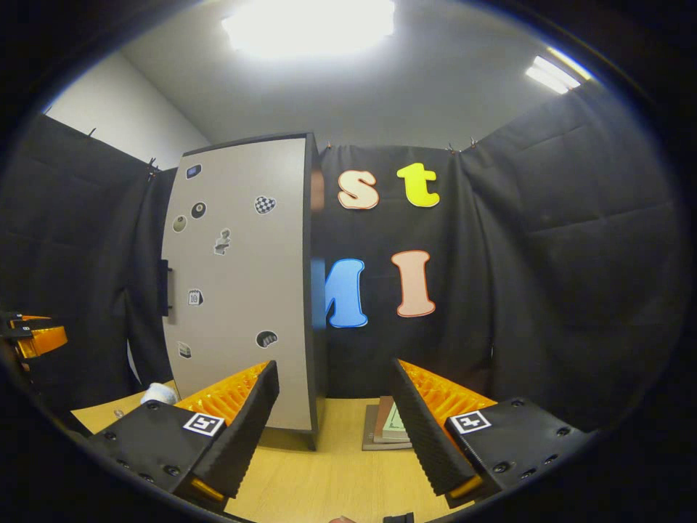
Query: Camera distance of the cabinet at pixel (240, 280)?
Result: Approx. 44.5 centimeters.
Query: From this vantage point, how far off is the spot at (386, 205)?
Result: Approx. 103.0 centimeters.
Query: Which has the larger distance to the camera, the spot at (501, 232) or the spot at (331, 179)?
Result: The spot at (331, 179).
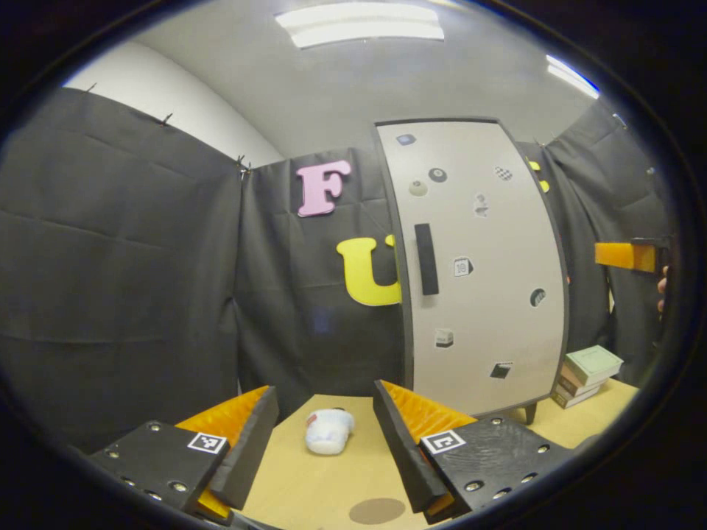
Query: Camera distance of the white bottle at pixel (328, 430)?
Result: Approx. 46.5 centimeters.
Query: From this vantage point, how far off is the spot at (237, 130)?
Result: Approx. 186.3 centimeters.
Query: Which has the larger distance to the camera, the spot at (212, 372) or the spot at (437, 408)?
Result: The spot at (212, 372).
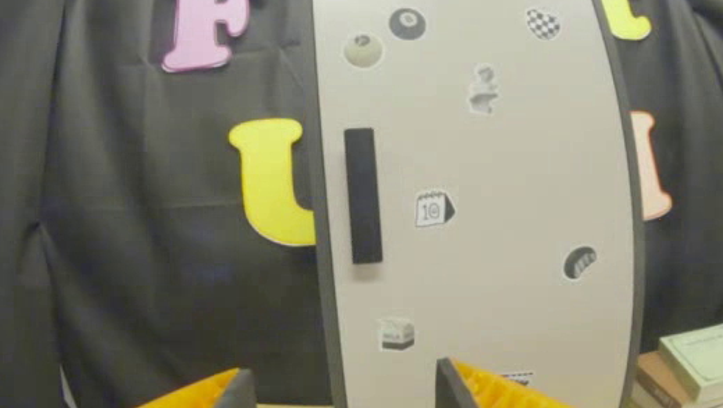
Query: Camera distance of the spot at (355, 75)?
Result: Approx. 50.8 centimeters.
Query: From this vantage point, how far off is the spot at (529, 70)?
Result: Approx. 49.9 centimeters.
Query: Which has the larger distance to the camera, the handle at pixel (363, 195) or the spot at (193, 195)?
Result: The spot at (193, 195).
